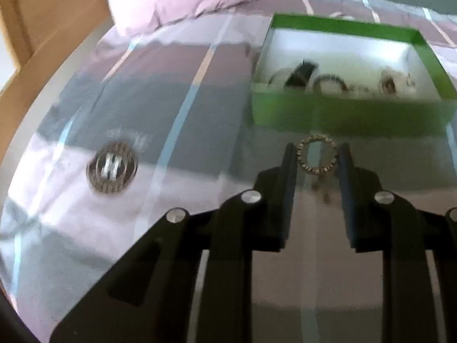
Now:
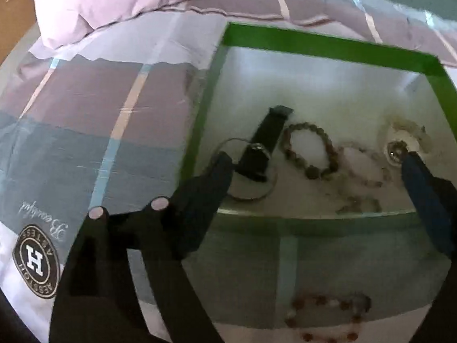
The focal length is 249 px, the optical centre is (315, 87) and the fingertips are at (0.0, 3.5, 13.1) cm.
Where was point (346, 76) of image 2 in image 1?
[356, 47]
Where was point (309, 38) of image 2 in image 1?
[329, 20]
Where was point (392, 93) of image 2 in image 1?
[390, 59]
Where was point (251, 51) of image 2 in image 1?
[289, 33]
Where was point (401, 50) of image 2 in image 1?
[394, 27]
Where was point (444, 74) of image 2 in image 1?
[426, 43]
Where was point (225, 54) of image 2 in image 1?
[273, 34]
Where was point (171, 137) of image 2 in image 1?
[239, 79]
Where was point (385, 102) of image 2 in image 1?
[386, 64]
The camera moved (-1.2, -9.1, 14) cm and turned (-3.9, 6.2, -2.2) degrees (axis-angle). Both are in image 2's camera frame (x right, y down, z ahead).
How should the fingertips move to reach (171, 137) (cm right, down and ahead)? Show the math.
Match in image 1: (239, 79)
Lens distortion: too large to triangulate
Depth ≈ 22.1 cm
Right of the camera ≈ -14.8 cm
Down from the camera ≈ 5.1 cm
From the fingertips = (right, down, depth) - fingertips = (-14.8, 5.1, 22.1) - (0.0, 3.5, 13.1) = (-14.8, 1.6, 9.0) cm
Would closing now pinch that exact spot? no
